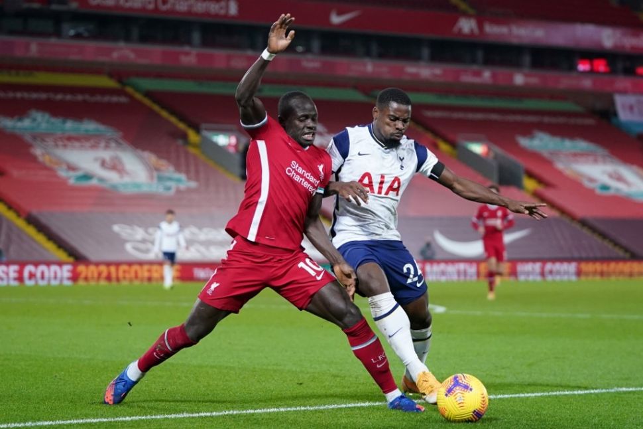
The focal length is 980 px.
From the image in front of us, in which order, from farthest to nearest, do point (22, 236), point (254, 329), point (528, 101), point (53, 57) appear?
point (528, 101) > point (53, 57) > point (22, 236) > point (254, 329)

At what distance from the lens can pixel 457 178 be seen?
8.16m

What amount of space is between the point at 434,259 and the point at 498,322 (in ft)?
57.8

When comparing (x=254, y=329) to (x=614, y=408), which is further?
(x=254, y=329)

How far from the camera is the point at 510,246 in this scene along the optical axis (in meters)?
36.0

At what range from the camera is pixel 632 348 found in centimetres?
1217

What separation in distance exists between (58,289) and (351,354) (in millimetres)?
14546

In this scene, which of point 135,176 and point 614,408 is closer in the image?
point 614,408

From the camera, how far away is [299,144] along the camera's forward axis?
736cm

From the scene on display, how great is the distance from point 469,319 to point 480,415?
32.6 feet

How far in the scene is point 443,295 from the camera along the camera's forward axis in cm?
2309

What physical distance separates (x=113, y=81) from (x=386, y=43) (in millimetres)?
11623

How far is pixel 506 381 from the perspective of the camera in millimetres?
9195

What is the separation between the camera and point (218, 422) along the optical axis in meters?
6.79

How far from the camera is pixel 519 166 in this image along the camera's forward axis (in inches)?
1578

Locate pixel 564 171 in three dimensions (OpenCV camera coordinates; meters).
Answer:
(10.43, -1.84, 42.16)

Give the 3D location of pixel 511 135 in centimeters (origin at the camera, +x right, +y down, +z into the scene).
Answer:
(834, -345, 4309)

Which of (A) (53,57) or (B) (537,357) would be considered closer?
(B) (537,357)

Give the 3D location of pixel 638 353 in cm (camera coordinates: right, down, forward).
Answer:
(376, 165, 1164)

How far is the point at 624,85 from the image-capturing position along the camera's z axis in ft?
146

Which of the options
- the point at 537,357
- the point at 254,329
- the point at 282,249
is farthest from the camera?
the point at 254,329

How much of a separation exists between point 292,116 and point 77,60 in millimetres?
30973

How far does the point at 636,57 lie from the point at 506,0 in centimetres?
813
